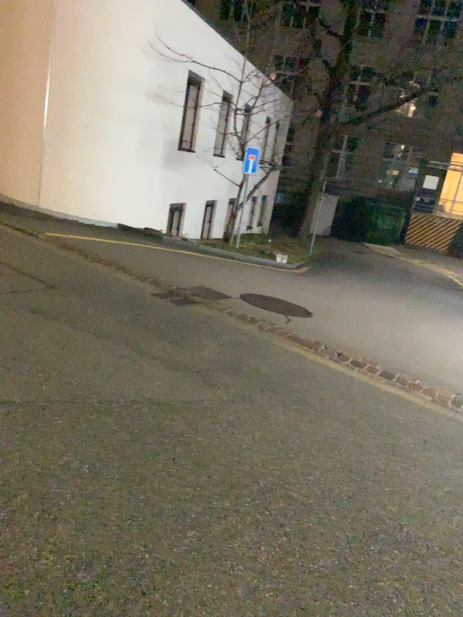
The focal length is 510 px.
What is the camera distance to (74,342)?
160 inches

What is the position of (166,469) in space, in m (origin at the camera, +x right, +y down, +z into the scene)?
(-0.34, 0.90, 2.73)

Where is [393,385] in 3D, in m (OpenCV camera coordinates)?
(1.52, 0.78, 4.78)

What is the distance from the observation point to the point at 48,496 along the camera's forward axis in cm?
234

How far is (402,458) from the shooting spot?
3434 mm

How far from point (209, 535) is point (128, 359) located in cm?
191

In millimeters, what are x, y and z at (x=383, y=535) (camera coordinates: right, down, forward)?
(775, 1185, 2598)

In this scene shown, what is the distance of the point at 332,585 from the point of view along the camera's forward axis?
2219mm

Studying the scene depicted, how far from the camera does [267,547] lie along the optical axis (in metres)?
2.34

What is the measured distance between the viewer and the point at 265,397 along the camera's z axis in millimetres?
3891

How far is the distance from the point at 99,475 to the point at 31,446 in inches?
16.2

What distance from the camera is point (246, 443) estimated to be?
10.4 feet

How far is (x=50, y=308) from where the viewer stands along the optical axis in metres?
4.65

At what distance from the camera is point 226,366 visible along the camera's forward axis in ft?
14.1

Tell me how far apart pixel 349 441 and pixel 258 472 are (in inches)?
35.6

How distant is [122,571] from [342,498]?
4.29ft

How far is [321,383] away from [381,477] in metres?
1.39

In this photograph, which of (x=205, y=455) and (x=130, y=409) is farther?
(x=130, y=409)

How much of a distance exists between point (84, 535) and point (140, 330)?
2.62 meters
